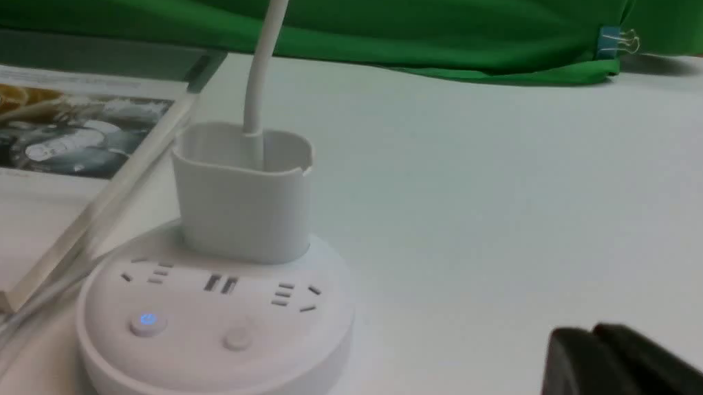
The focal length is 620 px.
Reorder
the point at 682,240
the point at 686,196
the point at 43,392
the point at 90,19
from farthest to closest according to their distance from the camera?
the point at 90,19, the point at 686,196, the point at 682,240, the point at 43,392

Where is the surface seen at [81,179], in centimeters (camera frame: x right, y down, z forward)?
(-15.6, -1.0, 36.6)

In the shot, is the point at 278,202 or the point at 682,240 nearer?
the point at 278,202

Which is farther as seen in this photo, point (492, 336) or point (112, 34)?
point (112, 34)

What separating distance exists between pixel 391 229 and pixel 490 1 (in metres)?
0.339

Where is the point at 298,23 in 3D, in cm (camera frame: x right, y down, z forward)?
(-5.6, -18.2, 65.8)

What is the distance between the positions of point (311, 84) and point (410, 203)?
0.713 feet

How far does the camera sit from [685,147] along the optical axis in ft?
1.756

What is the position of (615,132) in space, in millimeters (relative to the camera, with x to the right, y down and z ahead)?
(234, -57, 553)

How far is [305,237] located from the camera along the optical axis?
32.8 cm

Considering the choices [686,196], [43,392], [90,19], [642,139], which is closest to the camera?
[43,392]

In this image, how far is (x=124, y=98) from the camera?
45.0cm

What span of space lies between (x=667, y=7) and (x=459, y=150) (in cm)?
32.0

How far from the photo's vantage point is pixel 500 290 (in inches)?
14.47

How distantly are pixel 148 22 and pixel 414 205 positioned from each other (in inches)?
14.17

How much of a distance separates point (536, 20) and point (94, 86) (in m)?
0.435

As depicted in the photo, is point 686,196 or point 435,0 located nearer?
point 686,196

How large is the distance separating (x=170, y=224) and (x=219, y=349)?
0.326ft

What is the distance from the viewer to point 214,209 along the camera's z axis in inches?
12.28

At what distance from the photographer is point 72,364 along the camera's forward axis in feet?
0.983

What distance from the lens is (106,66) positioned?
0.592 metres

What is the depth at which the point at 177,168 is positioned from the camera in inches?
12.01

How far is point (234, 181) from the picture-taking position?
0.985ft
